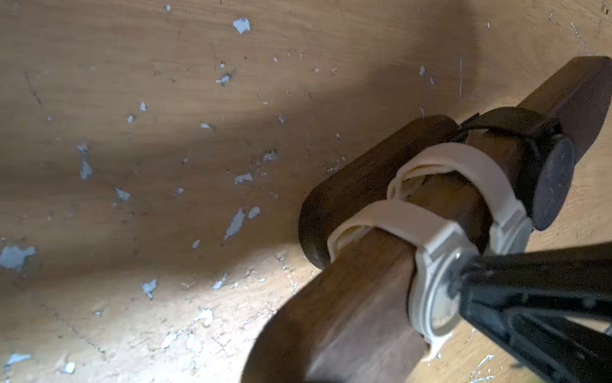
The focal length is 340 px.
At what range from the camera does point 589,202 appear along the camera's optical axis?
38.3 cm

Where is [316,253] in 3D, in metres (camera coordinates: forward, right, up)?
(0.170, 0.007, -0.030)

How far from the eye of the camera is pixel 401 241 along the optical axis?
0.102m

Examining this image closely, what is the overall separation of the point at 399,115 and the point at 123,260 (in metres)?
0.163

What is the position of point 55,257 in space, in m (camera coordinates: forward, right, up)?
(0.130, -0.086, -0.022)

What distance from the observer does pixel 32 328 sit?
127mm

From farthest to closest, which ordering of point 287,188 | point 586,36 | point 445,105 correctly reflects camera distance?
point 586,36, point 445,105, point 287,188

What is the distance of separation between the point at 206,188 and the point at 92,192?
0.129 feet

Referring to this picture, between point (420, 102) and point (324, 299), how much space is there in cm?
16.8

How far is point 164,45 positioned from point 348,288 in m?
0.115

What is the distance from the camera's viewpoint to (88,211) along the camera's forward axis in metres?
0.135

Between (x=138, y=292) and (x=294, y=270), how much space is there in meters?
0.070

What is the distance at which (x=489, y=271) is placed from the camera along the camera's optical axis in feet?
0.304

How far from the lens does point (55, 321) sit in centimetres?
13.0

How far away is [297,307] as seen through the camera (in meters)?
0.094

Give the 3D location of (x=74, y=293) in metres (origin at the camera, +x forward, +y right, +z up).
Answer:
(0.133, -0.082, -0.035)

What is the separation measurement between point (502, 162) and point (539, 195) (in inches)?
0.92

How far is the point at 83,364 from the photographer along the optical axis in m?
0.134

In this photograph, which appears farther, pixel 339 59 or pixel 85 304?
pixel 339 59

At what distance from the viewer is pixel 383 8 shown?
204 mm

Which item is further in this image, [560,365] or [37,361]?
[37,361]

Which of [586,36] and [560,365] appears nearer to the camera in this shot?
[560,365]

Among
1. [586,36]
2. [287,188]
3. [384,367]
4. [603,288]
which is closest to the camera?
[603,288]
